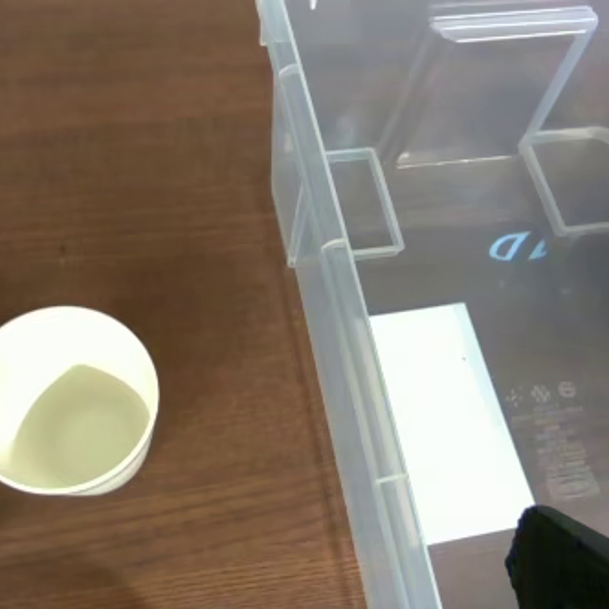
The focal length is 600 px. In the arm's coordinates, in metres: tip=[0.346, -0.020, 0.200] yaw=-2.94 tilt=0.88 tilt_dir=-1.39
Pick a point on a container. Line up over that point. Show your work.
Container: pixel (545, 175)
Going straight down, the gripper lands at: (221, 580)
Gap right in the image ≈ 0.207 m
Gap up in the image ≈ 0.245 m
Image right, in the arm's axes = (cos(yaw), sin(yaw)) = (cos(-2.94), sin(-2.94)) = (-0.980, -0.200)
Image up, in the arm's axes = (-sin(yaw), cos(yaw)) = (0.200, -0.980)
Move = gap right · image right + gap up · image up = 0.207 · (-0.980, -0.200) + 0.245 · (0.200, -0.980) = (-0.154, -0.281) m
Goal = tip + move = (0.346, -0.020) + (-0.154, -0.281) = (0.192, -0.301) m
Distance to move = √((-0.154)² + (-0.281)²) = 0.320 m
Lined up already (within 0.02 m)? 0.320 ≥ 0.02, so no
